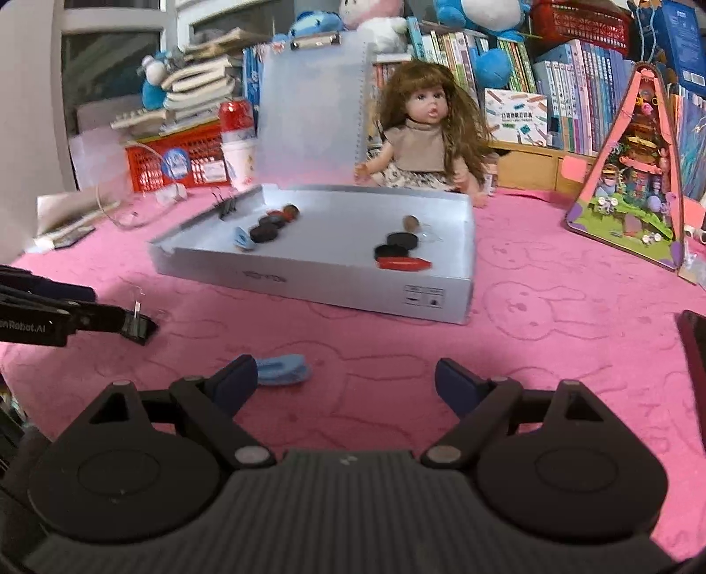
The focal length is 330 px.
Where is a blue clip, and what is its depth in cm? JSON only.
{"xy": [287, 369], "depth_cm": 17.5}
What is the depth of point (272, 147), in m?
0.579
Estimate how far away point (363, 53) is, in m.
0.486
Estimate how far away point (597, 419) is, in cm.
6.2
